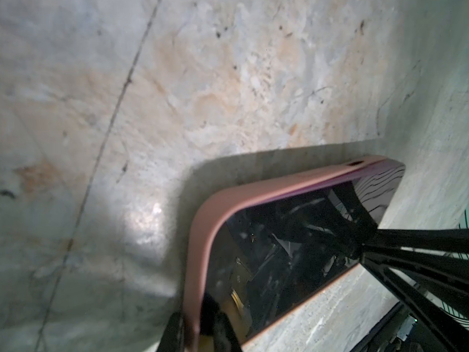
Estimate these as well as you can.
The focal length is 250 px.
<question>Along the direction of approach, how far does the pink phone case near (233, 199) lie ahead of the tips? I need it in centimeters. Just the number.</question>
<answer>0.9</answer>
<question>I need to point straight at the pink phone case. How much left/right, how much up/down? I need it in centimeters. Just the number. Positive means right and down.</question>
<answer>1.3, -4.7</answer>
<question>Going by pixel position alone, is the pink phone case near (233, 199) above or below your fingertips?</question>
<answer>above</answer>
